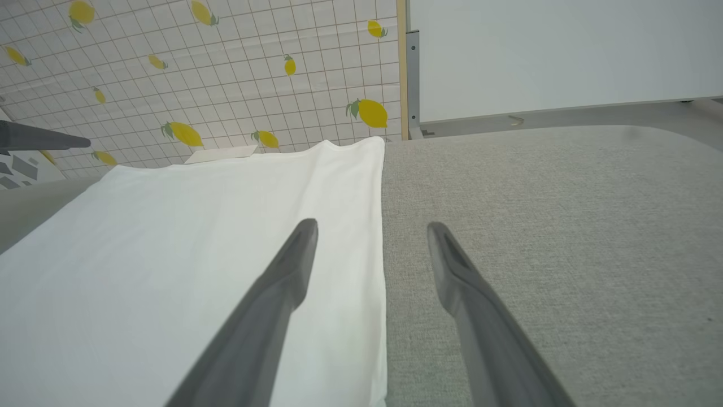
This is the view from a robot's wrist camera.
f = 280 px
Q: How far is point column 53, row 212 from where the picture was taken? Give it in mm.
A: Somewhere near 309 mm.
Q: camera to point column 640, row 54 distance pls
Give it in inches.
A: Roughly 33.3 in.
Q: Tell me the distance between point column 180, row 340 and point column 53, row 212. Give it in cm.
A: roughly 29.8 cm
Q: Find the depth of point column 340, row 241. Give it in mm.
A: About 212 mm from the camera.
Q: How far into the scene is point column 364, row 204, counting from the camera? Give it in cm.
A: It's 24.2 cm away.
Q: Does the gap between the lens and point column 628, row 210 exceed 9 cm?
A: Yes
